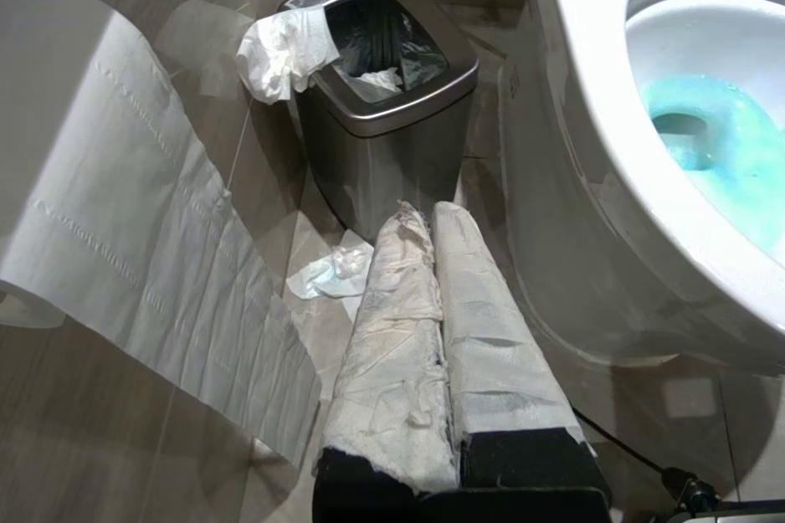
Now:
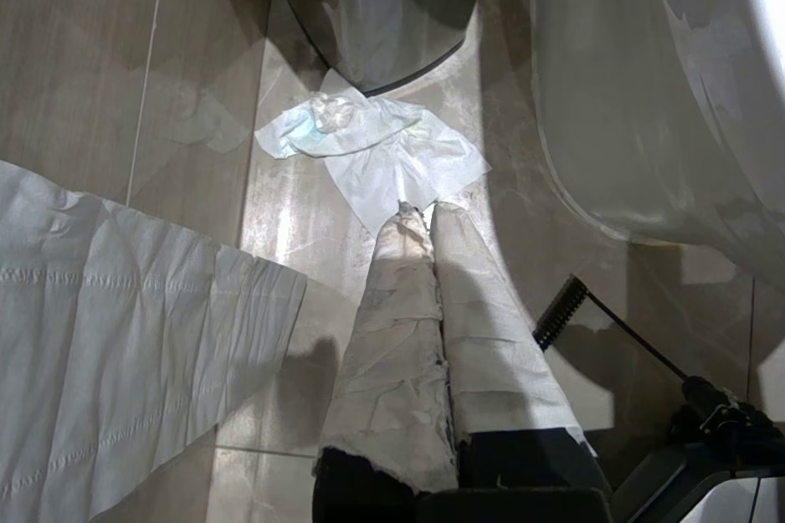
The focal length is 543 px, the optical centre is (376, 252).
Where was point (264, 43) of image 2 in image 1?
[298, 214]
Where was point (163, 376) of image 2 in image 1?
[237, 352]
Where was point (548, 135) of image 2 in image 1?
[524, 278]
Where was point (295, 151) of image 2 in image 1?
[318, 292]
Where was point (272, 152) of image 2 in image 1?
[299, 294]
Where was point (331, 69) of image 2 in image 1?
[349, 229]
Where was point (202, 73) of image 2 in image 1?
[254, 221]
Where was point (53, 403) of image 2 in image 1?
[197, 303]
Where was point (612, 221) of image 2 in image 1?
[589, 346]
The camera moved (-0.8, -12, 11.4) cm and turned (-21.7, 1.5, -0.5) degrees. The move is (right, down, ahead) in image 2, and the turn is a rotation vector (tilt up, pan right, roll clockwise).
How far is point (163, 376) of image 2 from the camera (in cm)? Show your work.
In image 1: (237, 352)
Lens distortion: small
With the camera's turn undone = (237, 352) rotated by (21.7, -1.5, 0.5) degrees = (221, 142)
Shift in y = 142 − 376 = -234 px
Pixels from centre = 142 − 252 = -110 px
Depth = (focal length × move down − pixels from centre × move ahead) / shift = (543 × (-12) − (-110) × 11.4) / (-234) = (-6516 − (-1254)) / (-234) = -5262 / (-234) = 22.5 cm
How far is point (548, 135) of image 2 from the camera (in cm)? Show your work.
In image 1: (524, 278)
Lens distortion: small
With the camera's turn undone = (524, 278) rotated by (21.7, -1.5, 0.5) degrees = (517, 67)
Shift in y = 67 − 135 = -68 px
Pixels from centre = 67 − 252 = -185 px
Depth = (focal length × move down − pixels from centre × move ahead) / shift = (543 × (-12) − (-185) × 11.4) / (-68) = (-6516 − (-2109)) / (-68) = -4407 / (-68) = 64.8 cm
